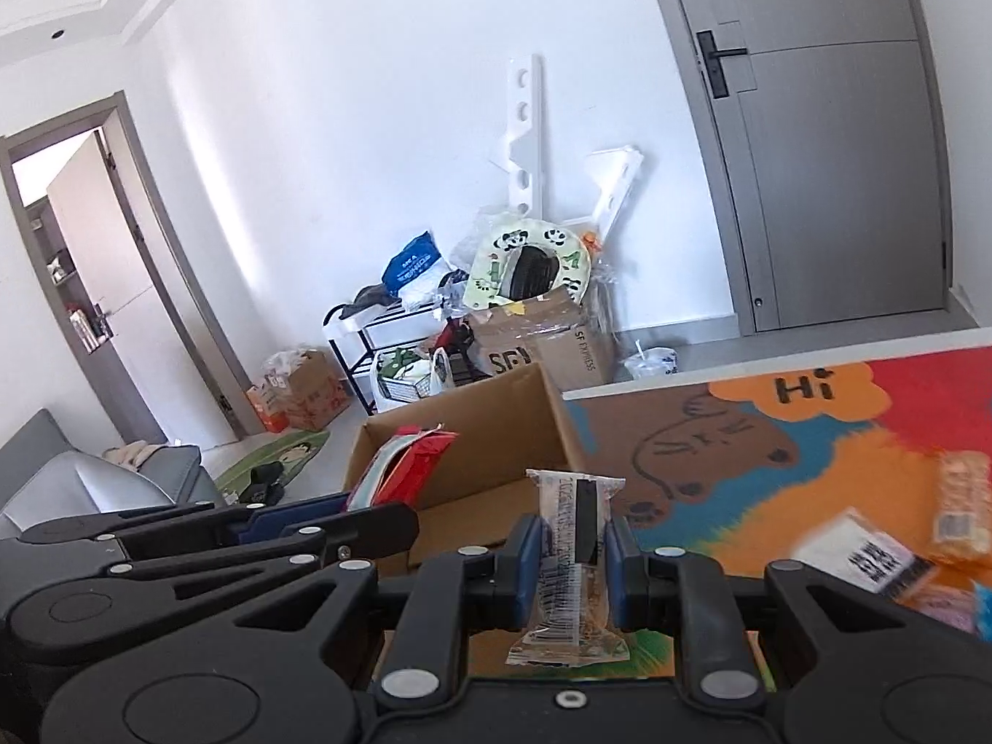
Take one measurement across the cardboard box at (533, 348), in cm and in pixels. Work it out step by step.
True size: about 42.9 cm
Opposite edges: (481, 363), (601, 330)
Size in the image = sqrt((601 - 481)^2 + (363 - 330)^2) = 124 px
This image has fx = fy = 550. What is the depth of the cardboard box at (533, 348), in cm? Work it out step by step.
Distance from the camera = focal length * true size / size in the image = 550 * 42.9 / 124 = 190.3 cm
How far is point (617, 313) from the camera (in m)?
2.02
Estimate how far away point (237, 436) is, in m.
2.62
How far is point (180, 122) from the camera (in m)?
1.87
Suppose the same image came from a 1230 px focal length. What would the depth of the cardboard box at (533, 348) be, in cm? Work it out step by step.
Distance from the camera = focal length * true size / size in the image = 1230 * 42.9 / 124 = 425.5 cm
